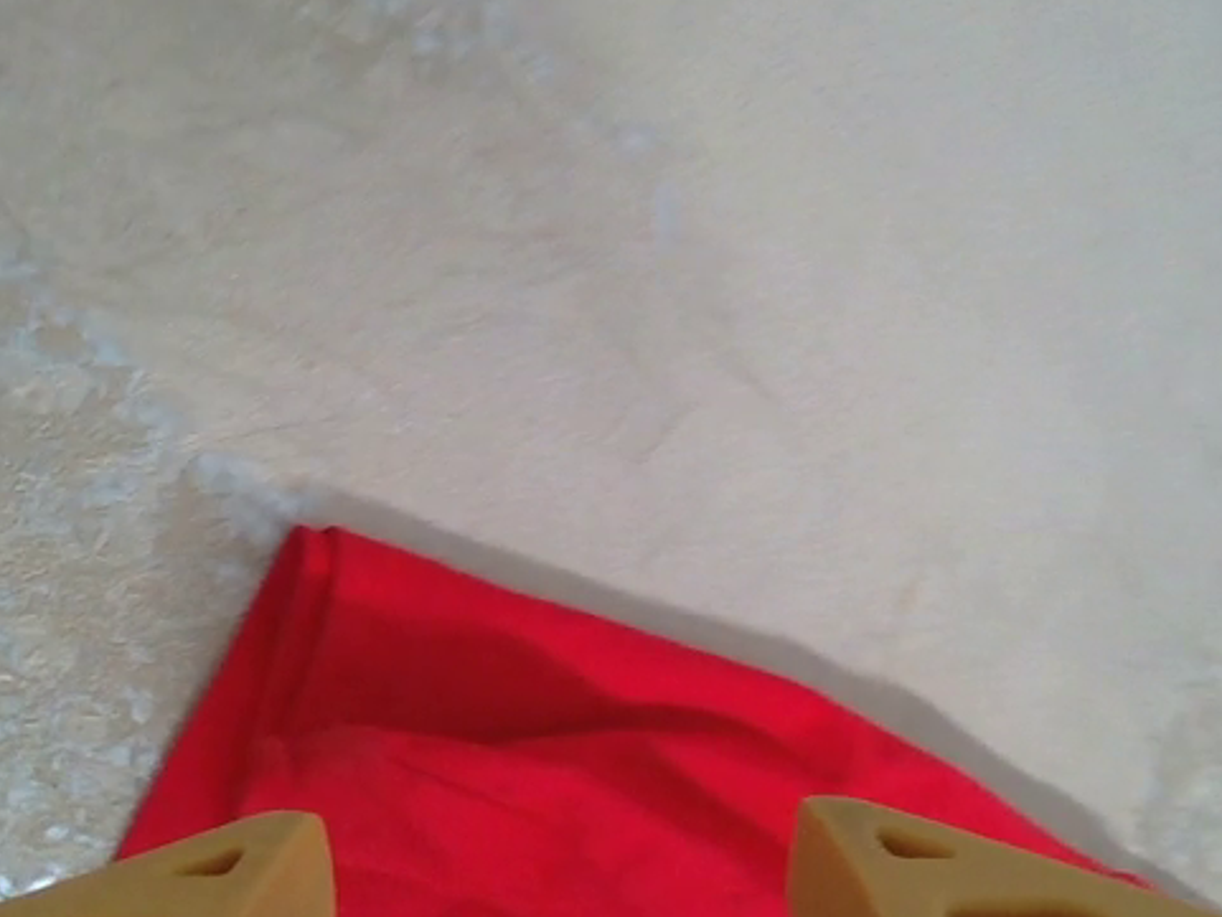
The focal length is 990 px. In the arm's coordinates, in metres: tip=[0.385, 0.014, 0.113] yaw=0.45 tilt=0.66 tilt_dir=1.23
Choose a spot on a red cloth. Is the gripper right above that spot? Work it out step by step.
Red cloth: pixel (557, 791)
Where the gripper would land: (308, 680)
Error right in the image ≈ 0.045 m
Error up in the image ≈ -0.023 m
Image right, in the arm's axes = (cos(yaw), sin(yaw)) = (cos(0.45), sin(0.45)) = (0.900, 0.435)
Image up, in the arm's axes = (-sin(yaw), cos(yaw)) = (-0.435, 0.900)
Move = error right × image right + error up × image up = 0.045 × (0.900, 0.435) + (-0.023) × (-0.435, 0.900) = (0.051, -0.001) m
New position = tip + move = (0.385, 0.014) + (0.051, -0.001) = (0.436, 0.013) m
Length of the move = √(0.051² + (-0.001)²) = 0.051 m
Lined up (within 0.02 m)? 0.051 ≥ 0.02, so no
